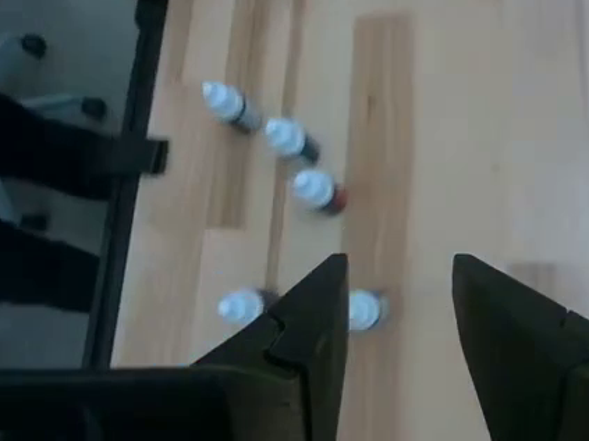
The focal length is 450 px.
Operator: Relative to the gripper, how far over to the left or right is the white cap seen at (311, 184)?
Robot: Maybe 0.033 m to the left.
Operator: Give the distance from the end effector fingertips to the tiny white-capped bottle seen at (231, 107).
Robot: Around 0.180 m, I'd say.
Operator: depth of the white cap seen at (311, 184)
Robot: Its depth is about 0.221 m.
